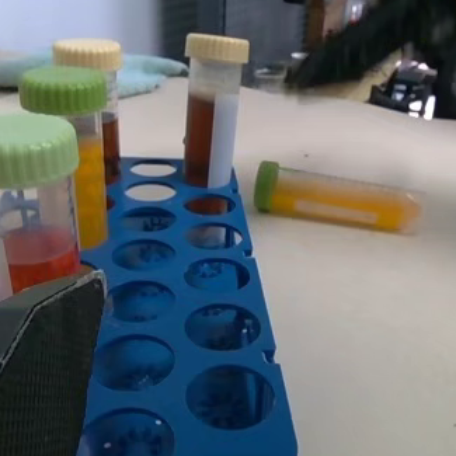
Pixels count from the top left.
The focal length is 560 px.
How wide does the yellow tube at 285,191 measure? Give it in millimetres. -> 32 mm
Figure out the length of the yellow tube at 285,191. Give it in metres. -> 0.111 m
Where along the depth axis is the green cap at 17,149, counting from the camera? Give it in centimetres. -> 15.0 cm
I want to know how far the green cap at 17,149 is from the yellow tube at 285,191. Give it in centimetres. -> 24.2 cm
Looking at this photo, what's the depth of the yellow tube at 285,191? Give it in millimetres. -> 375 mm
